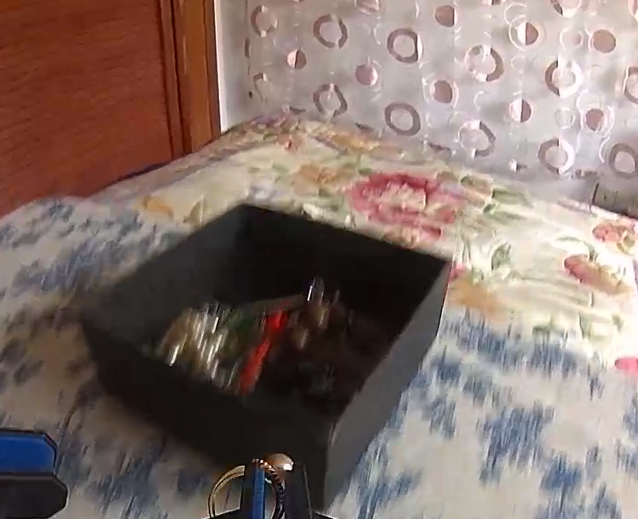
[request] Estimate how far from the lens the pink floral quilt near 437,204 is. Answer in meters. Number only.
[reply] 1.116
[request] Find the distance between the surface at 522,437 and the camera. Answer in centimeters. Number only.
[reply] 21.0
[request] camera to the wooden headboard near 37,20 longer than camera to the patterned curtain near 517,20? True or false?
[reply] False.
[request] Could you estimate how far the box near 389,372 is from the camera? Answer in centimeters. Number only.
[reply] 18.7
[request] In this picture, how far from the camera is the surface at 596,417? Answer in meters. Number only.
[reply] 0.220
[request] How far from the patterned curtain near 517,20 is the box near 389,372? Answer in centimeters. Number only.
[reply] 189.2
